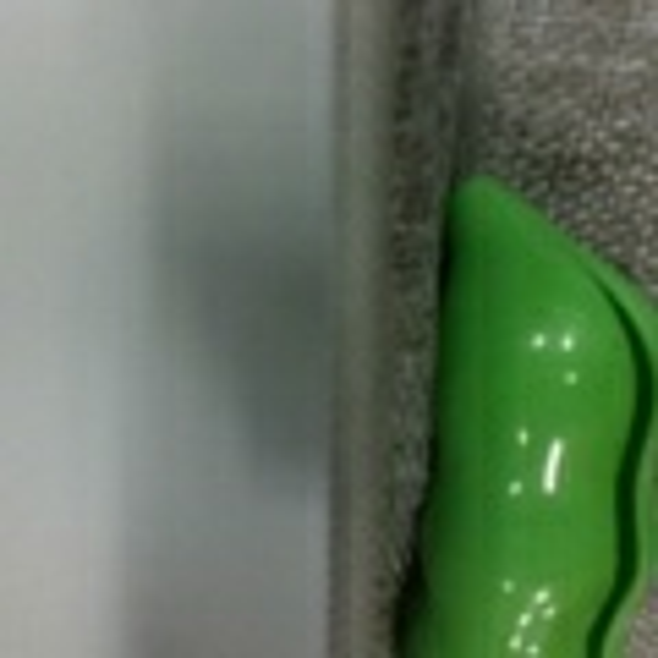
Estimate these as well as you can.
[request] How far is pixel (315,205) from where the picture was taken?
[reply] 20.9 cm.
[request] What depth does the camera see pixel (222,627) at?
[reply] 25.3 cm.
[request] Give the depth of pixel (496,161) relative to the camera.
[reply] 10.9 cm.
